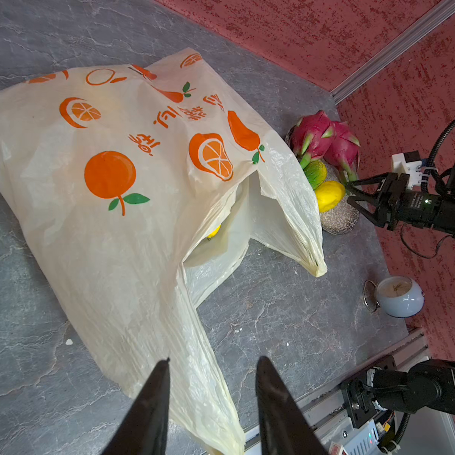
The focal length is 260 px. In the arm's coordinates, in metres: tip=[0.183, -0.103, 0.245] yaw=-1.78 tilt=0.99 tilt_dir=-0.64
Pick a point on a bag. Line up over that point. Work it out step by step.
Bag: at (129, 157)
Where the gripper would land: (131, 355)
Error right in the image ≈ -0.019 m
Error up in the image ≈ 0.151 m
Image right, in the arm's axes = (cos(yaw), sin(yaw)) = (cos(-1.78), sin(-1.78)) = (-0.208, -0.978)
Image up, in the arm's axes = (-sin(yaw), cos(yaw)) = (0.978, -0.208)
Move = error right × image right + error up × image up = -0.019 × (-0.208, -0.978) + 0.151 × (0.978, -0.208) = (0.152, -0.013) m
New position = tip + move = (0.183, -0.103) + (0.152, -0.013) = (0.335, -0.116) m
Distance to move = √(0.152² + (-0.013)²) = 0.153 m
Lined up already (within 0.02 m)? 0.153 ≥ 0.02, so no
